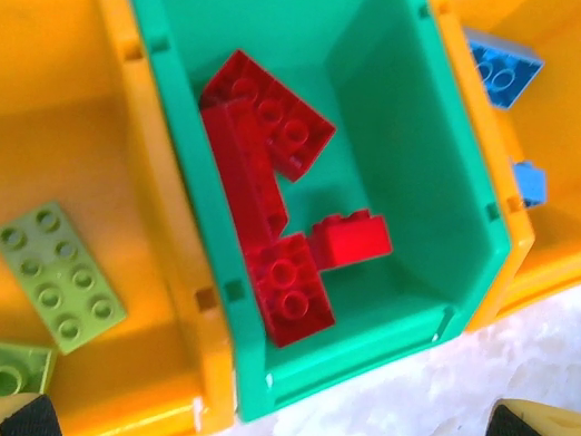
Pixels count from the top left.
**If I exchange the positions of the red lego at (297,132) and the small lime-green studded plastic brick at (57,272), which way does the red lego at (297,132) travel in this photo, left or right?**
Left.

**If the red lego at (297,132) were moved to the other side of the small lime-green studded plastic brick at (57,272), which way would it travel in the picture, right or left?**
Left.

